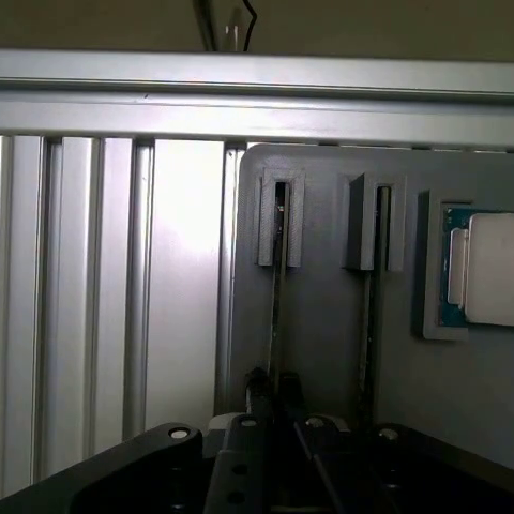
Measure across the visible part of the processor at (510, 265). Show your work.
Real size ≈ 4.2 cm
Opposite edges: (508, 325), (513, 213)
Size in pixels = √((513 − 508)² + (325 − 213)²) = 112 px
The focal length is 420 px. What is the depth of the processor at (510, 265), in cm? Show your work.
Distance from the camera = focal length × real size / size in pixels = 420 × 4.2 / 112 = 15.8 cm
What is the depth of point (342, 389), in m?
0.17
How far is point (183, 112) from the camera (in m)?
0.18
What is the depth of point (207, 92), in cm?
18.2
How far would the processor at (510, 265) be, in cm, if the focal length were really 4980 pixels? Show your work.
Distance from the camera = focal length × real size / size in pixels = 4980 × 4.2 / 112 = 186.8 cm
